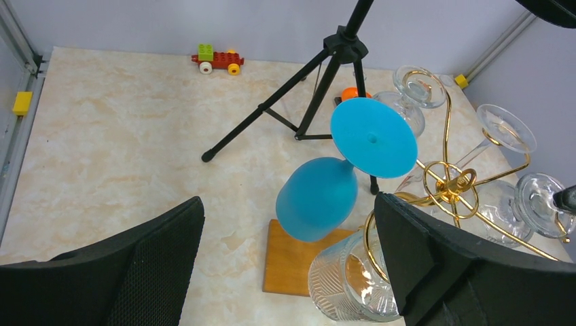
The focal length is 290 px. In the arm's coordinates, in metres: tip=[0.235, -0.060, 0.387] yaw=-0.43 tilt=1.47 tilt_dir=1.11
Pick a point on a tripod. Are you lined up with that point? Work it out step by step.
Tripod: pixel (346, 50)
Spot straight below the gripper: (231, 307)
Error right in the picture ≈ 0.104 m
Error up in the picture ≈ 0.298 m
Picture right, in the arm's axes = (cos(yaw), sin(yaw)) = (cos(-0.43), sin(-0.43)) = (0.909, -0.417)
Picture up, in the arm's axes = (-sin(yaw), cos(yaw)) = (0.417, 0.909)
Move = error right × picture right + error up × picture up = 0.104 × (0.909, -0.417) + 0.298 × (0.417, 0.909) = (0.219, 0.228) m
Goal = tip + move = (0.235, -0.060) + (0.219, 0.228) = (0.454, 0.168) m
Length of the move = √(0.219² + 0.228²) = 0.316 m
Lined up (within 0.02 m)? 0.316 ≥ 0.02, so no
